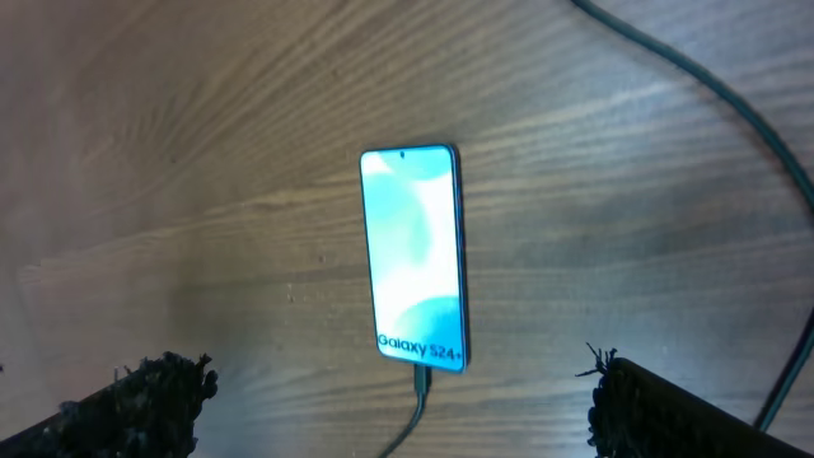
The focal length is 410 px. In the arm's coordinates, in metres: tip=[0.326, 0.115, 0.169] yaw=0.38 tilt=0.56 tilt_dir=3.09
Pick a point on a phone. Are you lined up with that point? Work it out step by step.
Phone: pixel (411, 176)
Spot straight below the gripper: (551, 233)
Offset right in the image ≈ -0.091 m
Offset up in the image ≈ 0.030 m
Image right, in the arm's axes = (cos(yaw), sin(yaw)) = (cos(0.38), sin(0.38)) = (0.929, 0.371)
Image up, in the arm's axes = (-sin(yaw), cos(yaw)) = (-0.371, 0.929)
Move = offset right × image right + offset up × image up = -0.091 × (0.929, 0.371) + 0.030 × (-0.371, 0.929) = (-0.096, -0.006) m
Goal = tip + move = (0.326, 0.115) + (-0.096, -0.006) = (0.230, 0.109) m
Distance to move = √((-0.096)² + (-0.006)²) = 0.096 m
Lined up (within 0.02 m)? 0.096 ≥ 0.02, so no
